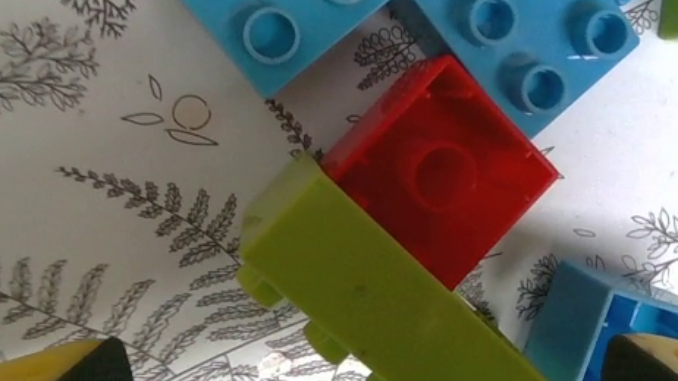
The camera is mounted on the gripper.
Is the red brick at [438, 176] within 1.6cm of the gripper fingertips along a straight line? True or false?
False.
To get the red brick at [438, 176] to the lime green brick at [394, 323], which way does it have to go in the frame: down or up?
Down.
